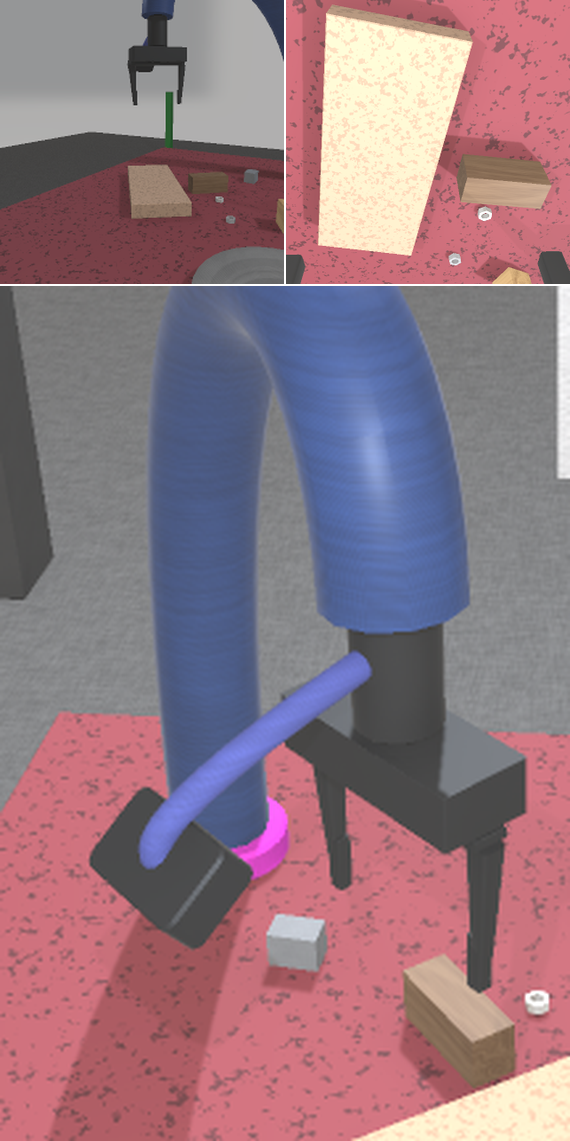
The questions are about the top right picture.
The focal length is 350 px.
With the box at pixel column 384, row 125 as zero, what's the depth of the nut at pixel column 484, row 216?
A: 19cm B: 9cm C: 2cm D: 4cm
B
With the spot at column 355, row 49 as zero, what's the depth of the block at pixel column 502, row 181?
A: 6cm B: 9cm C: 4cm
A
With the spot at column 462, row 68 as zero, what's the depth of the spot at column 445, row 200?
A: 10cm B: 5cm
A
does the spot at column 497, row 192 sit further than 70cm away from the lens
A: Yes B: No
B
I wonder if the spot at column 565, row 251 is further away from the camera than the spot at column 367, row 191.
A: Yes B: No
A
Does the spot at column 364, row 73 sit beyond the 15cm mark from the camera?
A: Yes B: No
A
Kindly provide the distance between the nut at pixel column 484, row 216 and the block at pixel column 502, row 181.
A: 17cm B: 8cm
B
